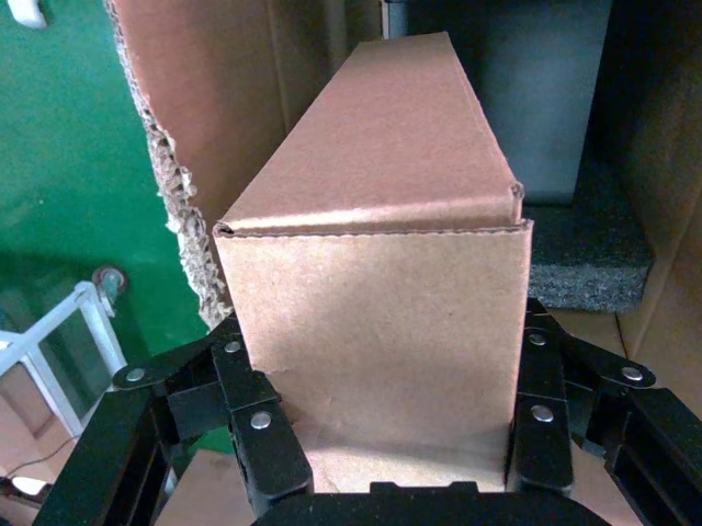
Q1. distance camera the point at (137, 249)
A1. The point at (137, 249) sits about 119.6 centimetres away.

Q2. Assess if the point at (145, 184) is at a larger distance from the camera than the point at (609, 281).
A2. Yes

Q3. How far from the camera would you say the point at (170, 273) is?
A3. Its depth is about 122.0 centimetres.

